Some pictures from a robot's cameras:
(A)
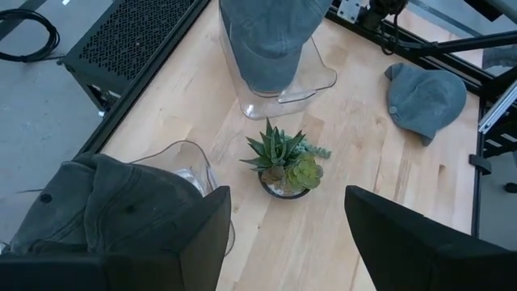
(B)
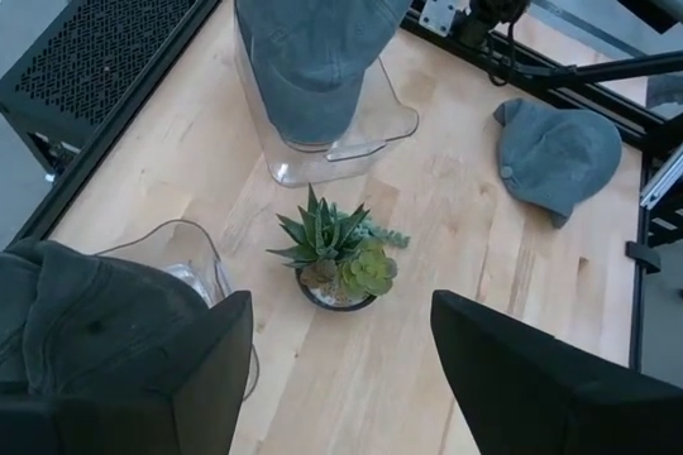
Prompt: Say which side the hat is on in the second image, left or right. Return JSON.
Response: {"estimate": "right"}

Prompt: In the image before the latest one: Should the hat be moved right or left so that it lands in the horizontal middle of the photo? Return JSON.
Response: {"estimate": "left"}

